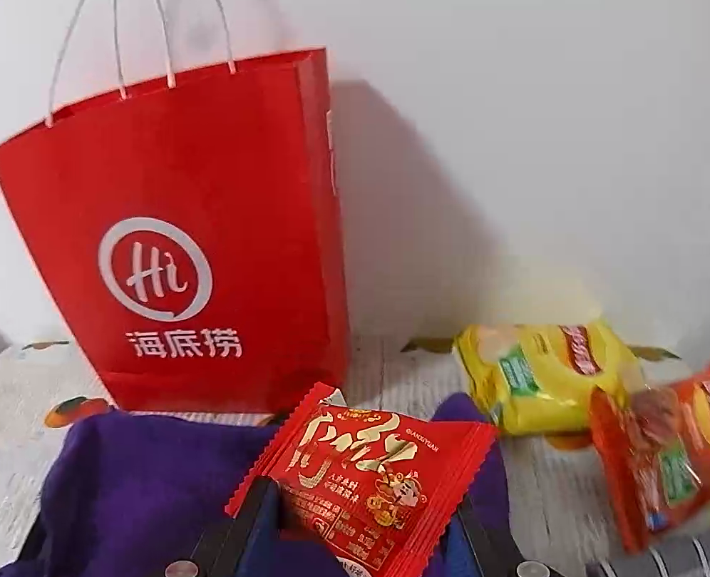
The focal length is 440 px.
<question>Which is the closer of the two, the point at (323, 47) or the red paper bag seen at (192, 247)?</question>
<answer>red paper bag seen at (192, 247)</answer>
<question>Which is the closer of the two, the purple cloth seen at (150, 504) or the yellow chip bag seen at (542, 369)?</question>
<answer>purple cloth</answer>
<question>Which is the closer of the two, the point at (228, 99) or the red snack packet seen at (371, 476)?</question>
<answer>red snack packet seen at (371, 476)</answer>
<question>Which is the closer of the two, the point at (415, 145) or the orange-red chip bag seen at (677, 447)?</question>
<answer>orange-red chip bag seen at (677, 447)</answer>
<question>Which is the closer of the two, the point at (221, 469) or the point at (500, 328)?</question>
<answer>point at (221, 469)</answer>
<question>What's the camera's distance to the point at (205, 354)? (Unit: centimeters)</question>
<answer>31.4</answer>
